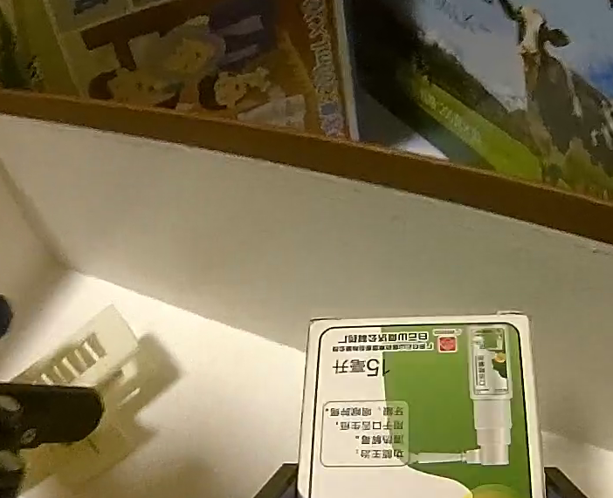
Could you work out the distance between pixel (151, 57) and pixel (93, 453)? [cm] 17.1 cm
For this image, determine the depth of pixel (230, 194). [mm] 211 mm
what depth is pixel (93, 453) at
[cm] 24.9 cm
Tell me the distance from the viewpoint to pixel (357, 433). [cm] 13.0 cm
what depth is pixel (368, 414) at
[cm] 13.2 cm
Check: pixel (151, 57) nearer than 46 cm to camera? Yes
